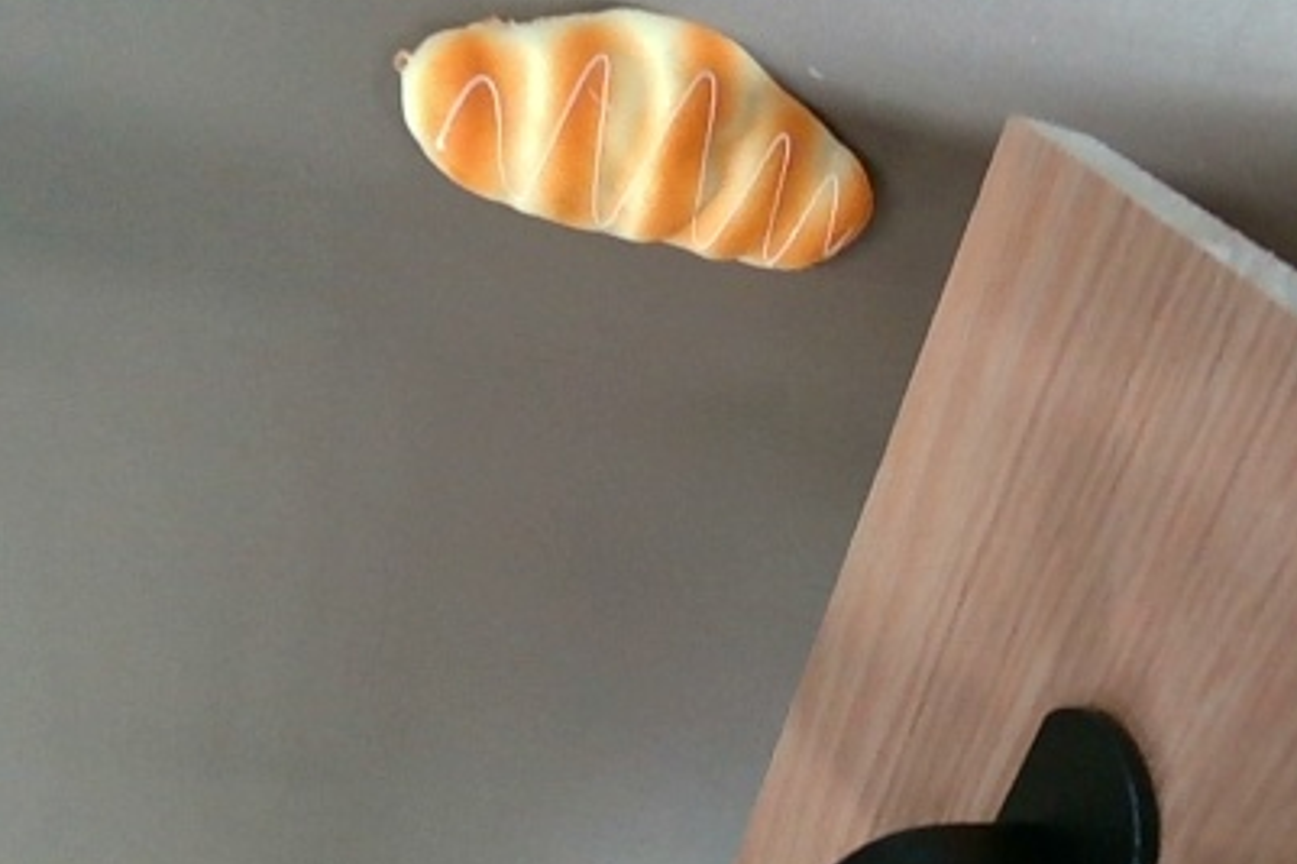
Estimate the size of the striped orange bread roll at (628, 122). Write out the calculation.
Real size: about 12.9 cm
Endpoints: (403, 72), (863, 176)
Size in pixels = sqrt((863 - 403)^2 + (176 - 72)^2) = 472 px
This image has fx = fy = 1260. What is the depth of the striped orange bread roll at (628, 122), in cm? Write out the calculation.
Distance from the camera = focal length * real size / size in pixels = 1260 * 12.9 / 472 = 34.4 cm
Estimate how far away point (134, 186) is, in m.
0.34
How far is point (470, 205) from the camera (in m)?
0.36
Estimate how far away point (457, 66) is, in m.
0.32
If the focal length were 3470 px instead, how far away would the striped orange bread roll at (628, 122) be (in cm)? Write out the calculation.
Distance from the camera = focal length * real size / size in pixels = 3470 * 12.9 / 472 = 94.8 cm
